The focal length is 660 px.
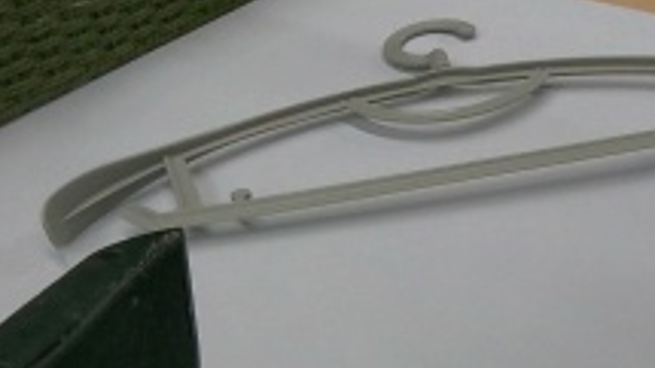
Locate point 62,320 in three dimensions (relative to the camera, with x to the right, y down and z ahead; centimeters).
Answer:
(-2.7, 1.4, 7.2)

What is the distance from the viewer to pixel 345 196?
1.048 ft

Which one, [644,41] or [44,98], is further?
[44,98]

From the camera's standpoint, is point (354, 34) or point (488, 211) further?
point (354, 34)

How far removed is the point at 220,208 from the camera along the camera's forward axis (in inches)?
12.90

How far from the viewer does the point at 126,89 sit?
468mm

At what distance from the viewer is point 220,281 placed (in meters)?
0.309

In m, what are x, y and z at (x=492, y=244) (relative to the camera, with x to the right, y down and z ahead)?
(0.074, 0.027, 0.290)

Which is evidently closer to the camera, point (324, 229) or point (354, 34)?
point (324, 229)

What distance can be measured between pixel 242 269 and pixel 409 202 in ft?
0.280

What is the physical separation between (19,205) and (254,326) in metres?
0.174

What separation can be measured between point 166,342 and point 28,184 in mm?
347

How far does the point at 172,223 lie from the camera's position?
33.0 cm

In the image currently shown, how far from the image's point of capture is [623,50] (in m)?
0.392

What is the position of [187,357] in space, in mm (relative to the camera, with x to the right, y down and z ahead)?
(-18, 23, 92)

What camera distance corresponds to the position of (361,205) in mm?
329

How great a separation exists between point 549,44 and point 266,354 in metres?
0.271

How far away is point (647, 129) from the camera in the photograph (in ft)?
1.079

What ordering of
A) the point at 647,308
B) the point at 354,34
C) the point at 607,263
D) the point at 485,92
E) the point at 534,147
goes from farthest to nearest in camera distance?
1. the point at 354,34
2. the point at 485,92
3. the point at 534,147
4. the point at 607,263
5. the point at 647,308

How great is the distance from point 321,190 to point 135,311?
0.245m

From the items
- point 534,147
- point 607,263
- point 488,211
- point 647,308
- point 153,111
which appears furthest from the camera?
point 153,111

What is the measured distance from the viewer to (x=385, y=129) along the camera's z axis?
37.5 cm

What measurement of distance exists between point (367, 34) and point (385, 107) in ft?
0.349
